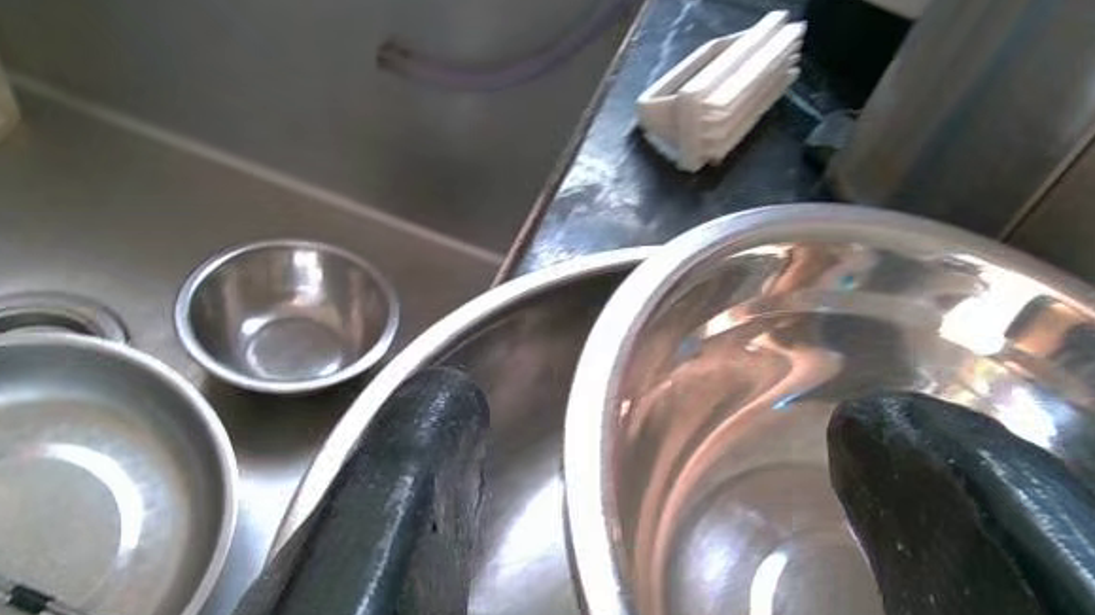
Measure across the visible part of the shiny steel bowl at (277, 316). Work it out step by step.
True size ~ 12.3 cm
Endpoints: (174, 316), (398, 316)
Size in pixels = 398 - 174 = 224 px
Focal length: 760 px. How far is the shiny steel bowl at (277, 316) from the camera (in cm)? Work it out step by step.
Depth = focal length * true size / size in pixels = 760 * 12.3 / 224 = 41.7 cm
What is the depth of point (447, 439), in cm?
8.3
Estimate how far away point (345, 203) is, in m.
0.524
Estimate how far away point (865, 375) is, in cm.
15.9
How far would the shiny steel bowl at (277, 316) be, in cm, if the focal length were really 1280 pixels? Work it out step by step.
Depth = focal length * true size / size in pixels = 1280 * 12.3 / 224 = 70.3 cm
